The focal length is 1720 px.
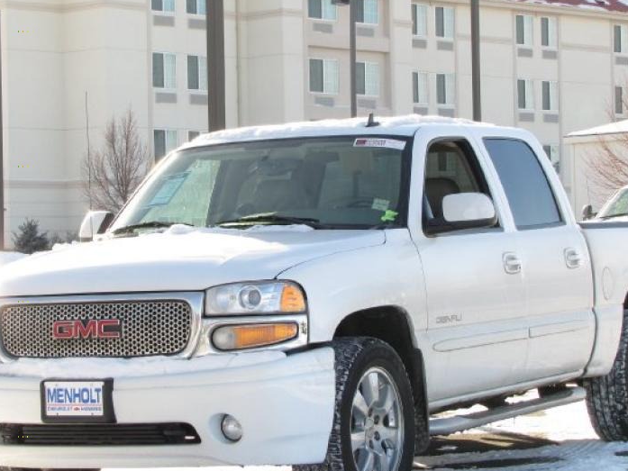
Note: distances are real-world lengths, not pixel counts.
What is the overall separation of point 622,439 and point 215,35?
5760mm

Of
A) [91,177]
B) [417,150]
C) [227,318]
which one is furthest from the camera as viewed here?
[91,177]

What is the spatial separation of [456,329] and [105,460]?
6.90ft

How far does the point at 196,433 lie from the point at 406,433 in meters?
1.20

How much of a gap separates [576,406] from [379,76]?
6252cm

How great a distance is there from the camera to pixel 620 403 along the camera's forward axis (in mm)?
10645

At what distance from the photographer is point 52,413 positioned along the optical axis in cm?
782

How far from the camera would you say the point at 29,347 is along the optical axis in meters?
8.07

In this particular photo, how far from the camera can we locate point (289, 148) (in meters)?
9.48

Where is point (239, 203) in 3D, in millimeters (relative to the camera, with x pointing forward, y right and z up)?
(9245, -402, 170)

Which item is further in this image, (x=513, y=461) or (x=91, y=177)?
(x=91, y=177)

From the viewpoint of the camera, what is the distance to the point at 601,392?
35.0 ft

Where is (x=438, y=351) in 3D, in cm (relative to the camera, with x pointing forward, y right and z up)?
(880, 63, -59)

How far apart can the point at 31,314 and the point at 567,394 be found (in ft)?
12.0

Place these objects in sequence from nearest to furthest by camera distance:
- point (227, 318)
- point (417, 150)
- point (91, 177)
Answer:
point (227, 318)
point (417, 150)
point (91, 177)

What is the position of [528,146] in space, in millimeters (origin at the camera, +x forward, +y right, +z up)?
(10502, 1309, 544)

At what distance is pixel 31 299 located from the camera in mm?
8060

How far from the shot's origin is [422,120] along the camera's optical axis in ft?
32.4

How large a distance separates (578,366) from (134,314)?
3446mm

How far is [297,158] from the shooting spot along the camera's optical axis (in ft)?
30.7

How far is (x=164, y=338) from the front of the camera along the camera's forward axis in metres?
7.73

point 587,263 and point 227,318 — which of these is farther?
point 587,263
